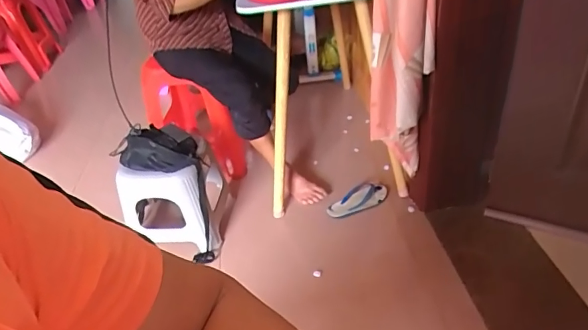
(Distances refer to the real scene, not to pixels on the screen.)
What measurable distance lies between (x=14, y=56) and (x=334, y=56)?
1.795 m

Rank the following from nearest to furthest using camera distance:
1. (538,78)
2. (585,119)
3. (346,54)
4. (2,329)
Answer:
(2,329) → (585,119) → (538,78) → (346,54)

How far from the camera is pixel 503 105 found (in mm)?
1343

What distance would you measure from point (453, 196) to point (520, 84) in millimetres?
463

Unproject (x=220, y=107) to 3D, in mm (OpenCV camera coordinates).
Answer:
(-250, -194, 1492)

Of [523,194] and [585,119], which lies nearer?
[585,119]

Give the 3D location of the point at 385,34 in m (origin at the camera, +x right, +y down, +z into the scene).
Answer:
(0.243, -0.347, 1.153)

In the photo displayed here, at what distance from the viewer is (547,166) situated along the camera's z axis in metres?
1.406

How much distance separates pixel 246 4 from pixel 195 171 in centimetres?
50.5

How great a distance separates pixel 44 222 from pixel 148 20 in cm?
132.9

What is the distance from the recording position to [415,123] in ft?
4.156

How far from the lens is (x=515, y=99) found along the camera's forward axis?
1331 mm

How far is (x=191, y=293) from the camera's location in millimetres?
301

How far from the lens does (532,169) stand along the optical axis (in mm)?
1425

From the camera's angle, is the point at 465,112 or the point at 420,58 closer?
the point at 420,58

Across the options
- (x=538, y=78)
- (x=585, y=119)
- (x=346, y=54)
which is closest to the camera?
(x=585, y=119)

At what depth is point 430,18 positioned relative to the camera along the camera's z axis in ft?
3.499

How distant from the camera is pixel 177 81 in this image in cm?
152.7

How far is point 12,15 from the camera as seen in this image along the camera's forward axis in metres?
2.433

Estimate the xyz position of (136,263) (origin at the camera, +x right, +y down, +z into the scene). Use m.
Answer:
(-0.094, 0.059, 0.263)

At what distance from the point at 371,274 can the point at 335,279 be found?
12.1 cm

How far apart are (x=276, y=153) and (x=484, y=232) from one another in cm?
76.5
